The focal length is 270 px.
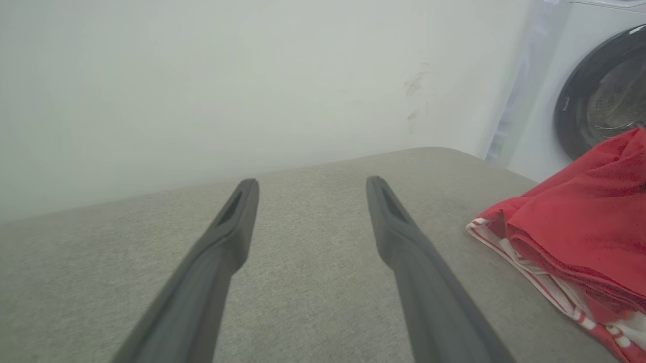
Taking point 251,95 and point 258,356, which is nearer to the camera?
point 258,356

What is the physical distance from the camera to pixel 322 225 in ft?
1.027

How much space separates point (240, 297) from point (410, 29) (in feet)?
2.280

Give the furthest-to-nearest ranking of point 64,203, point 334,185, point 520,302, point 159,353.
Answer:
point 64,203, point 334,185, point 520,302, point 159,353

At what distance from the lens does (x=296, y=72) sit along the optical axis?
556mm

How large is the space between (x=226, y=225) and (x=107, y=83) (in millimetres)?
480

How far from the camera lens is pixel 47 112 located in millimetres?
391

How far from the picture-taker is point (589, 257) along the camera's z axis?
0.234 meters

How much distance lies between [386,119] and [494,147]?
596mm

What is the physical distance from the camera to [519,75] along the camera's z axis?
917 millimetres

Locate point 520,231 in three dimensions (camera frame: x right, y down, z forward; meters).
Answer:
(0.191, 0.048, 0.261)

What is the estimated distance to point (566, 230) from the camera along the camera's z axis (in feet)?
0.844

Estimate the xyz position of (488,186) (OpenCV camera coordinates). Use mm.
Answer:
(280, 8, 453)

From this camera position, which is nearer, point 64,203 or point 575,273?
point 575,273

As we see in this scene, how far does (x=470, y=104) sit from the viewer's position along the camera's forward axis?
0.887m

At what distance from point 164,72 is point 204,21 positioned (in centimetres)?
10.9

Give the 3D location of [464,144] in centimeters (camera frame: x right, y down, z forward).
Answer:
(51.5, -13.8, 97.3)

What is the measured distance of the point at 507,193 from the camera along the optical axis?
1.422 ft

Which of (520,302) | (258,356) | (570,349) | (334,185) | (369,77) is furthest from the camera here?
(369,77)

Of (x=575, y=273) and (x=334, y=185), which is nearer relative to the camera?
(x=575, y=273)

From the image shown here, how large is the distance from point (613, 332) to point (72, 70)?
70.1 centimetres

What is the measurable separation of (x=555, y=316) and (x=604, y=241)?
0.085 m

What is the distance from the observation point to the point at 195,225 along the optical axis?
0.301 metres
